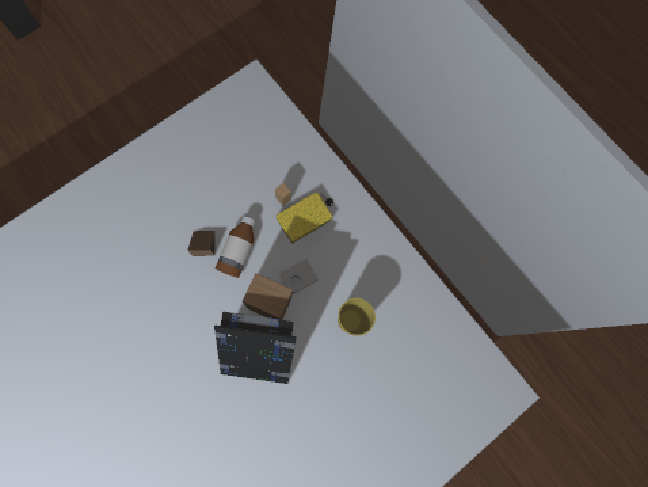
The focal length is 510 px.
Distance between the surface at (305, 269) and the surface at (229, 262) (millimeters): 166
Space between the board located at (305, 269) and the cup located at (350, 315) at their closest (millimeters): 82
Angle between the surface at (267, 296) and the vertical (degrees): 90
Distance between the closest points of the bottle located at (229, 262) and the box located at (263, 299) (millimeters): 44
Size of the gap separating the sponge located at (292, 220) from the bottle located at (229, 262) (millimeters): 48
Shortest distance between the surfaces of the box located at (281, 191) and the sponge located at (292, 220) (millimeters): 15
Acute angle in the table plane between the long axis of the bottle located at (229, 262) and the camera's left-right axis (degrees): 70
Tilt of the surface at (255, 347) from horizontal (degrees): 69
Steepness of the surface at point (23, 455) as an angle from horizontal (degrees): 0
